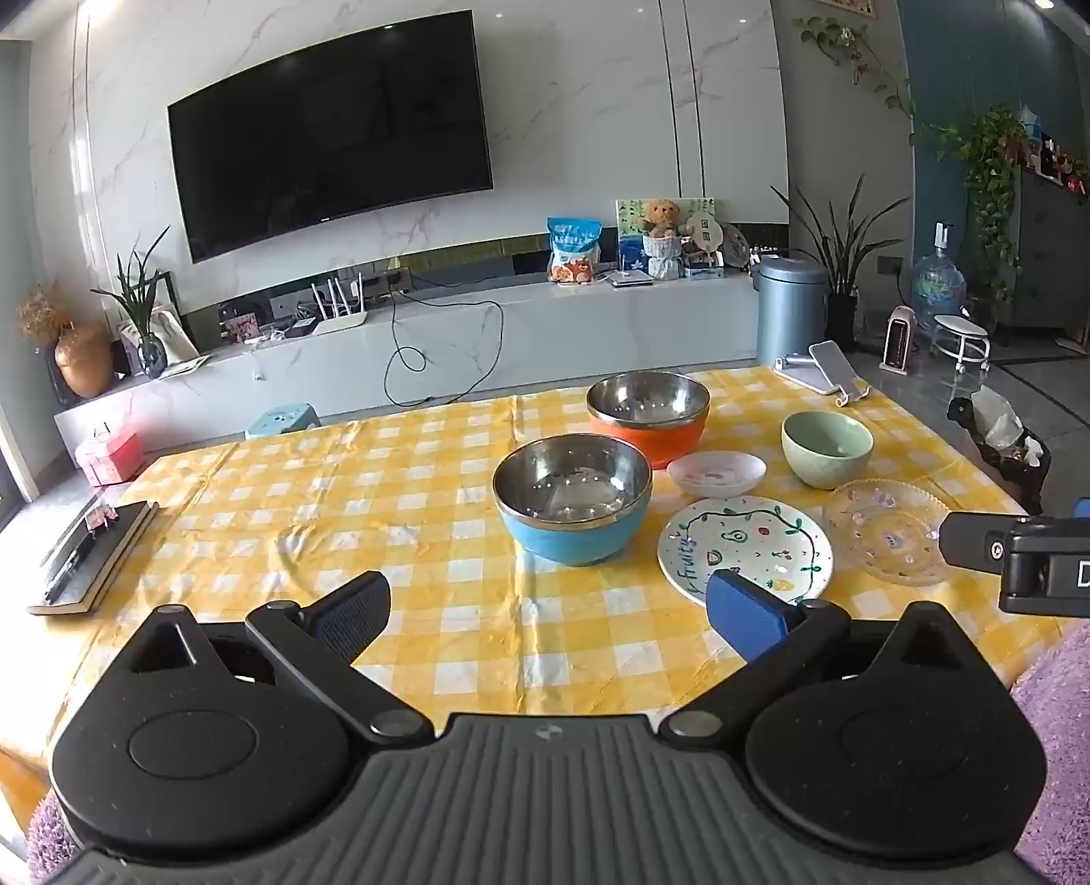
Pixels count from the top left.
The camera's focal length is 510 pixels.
The green bowl seen at <826, 459> sits, compared with the steel bowl seen at <573, 495>, to the right in the photo.
The answer for where the steel bowl seen at <573, 495> is vertically in the image relative to the yellow checked cloth seen at <494, 628> is up.
toward the grey bin seen at <792, 287>, the camera-relative depth direction for the yellow checked cloth seen at <494, 628>: farther
The green bowl seen at <826, 459> lies, in relation to the yellow checked cloth seen at <494, 628>, on the right side of it in the image.
Answer: to be horizontally centred in the photo, the grey bin seen at <792, 287> moves left.
